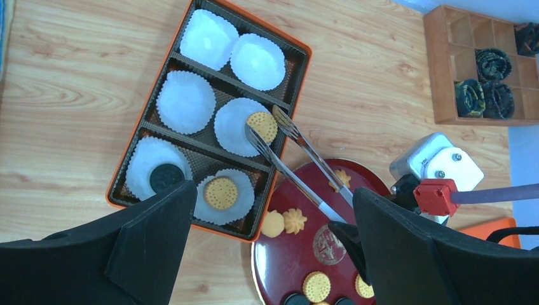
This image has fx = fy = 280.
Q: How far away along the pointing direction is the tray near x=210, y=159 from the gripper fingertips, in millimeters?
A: 176 mm.
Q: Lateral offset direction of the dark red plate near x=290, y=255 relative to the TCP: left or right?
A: Right.
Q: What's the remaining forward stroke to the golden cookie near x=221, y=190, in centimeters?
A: 13.9 cm.
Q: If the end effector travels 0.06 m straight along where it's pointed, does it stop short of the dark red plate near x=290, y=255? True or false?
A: True.
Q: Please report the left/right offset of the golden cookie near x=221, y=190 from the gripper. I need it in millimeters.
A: 80 mm to the left.
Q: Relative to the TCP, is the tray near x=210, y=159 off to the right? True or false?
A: False.
